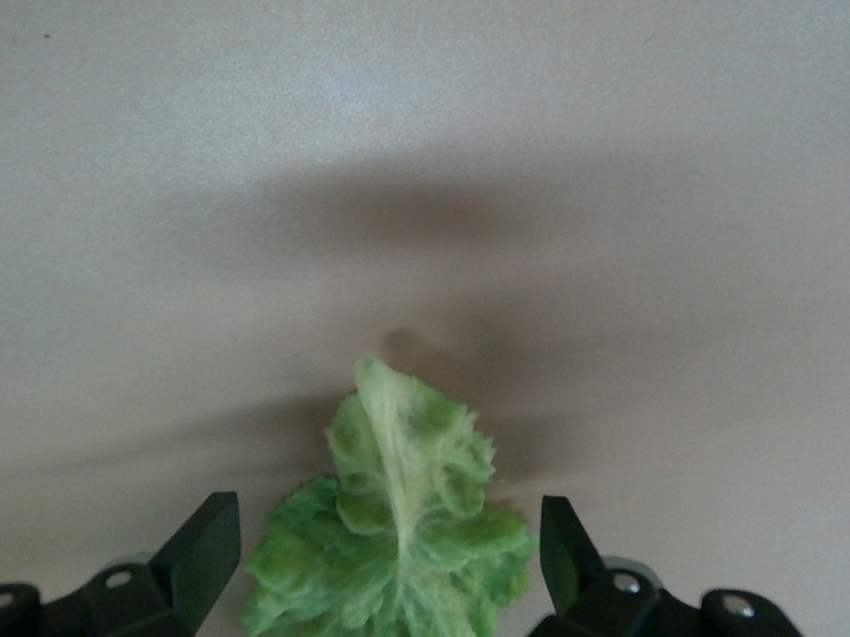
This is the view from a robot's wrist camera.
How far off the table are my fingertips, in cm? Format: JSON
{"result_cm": 3.9}
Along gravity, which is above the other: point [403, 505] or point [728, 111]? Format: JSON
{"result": "point [403, 505]"}
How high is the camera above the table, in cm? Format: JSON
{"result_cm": 17.9}
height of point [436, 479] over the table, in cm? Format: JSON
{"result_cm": 1.7}
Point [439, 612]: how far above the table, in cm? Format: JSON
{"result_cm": 1.6}
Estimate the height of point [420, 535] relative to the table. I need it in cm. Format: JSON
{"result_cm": 1.9}
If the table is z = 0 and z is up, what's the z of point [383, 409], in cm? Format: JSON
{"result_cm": 3.1}
